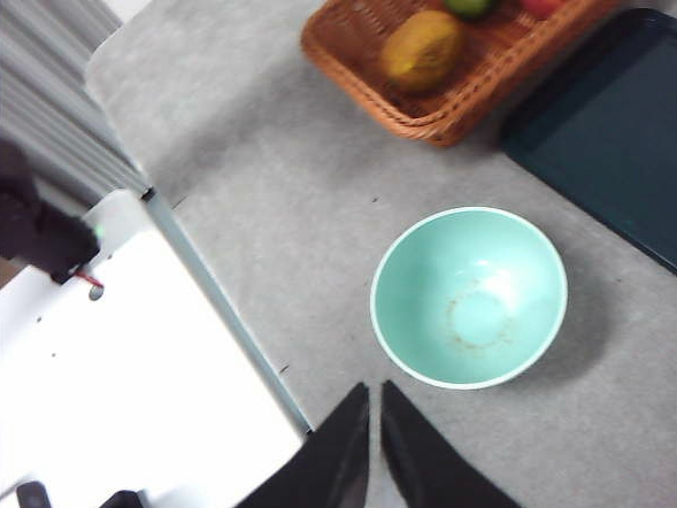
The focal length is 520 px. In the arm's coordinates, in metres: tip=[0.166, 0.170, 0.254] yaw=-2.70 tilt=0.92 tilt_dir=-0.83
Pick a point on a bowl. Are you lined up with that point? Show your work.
Bowl: at (469, 294)
Going straight down, the gripper lands at: (510, 494)
Offset right in the picture ~ -0.011 m
Offset up in the picture ~ 0.133 m
Picture right, in the arm's axes = (cos(yaw), sin(yaw)) = (cos(-2.70), sin(-2.70)) = (-0.904, -0.427)
Picture up, in the arm's axes = (-sin(yaw), cos(yaw)) = (0.427, -0.904)
Move = offset right * picture right + offset up * picture up = -0.011 * (-0.904, -0.427) + 0.133 * (0.427, -0.904) = (0.067, -0.116) m
Target = tip + move = (0.166, 0.170) + (0.067, -0.116) = (0.233, 0.054) m
Distance to move = sqrt(0.067**2 + (-0.116)**2) = 0.134 m
Lined up (within 0.02 m)? 0.134 >= 0.02, so no
